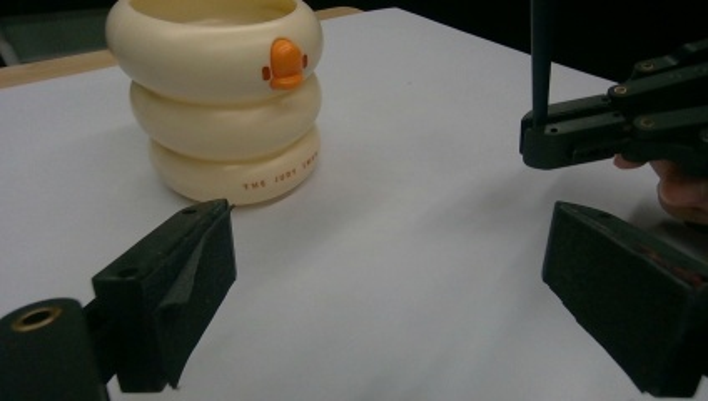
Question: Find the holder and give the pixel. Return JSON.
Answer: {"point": [226, 101]}

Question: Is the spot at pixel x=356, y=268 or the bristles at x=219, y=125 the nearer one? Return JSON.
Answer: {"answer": null}

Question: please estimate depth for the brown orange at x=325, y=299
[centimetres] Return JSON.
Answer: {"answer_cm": null}

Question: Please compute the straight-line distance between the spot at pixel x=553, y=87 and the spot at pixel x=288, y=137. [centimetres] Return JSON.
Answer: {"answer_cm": 33.1}

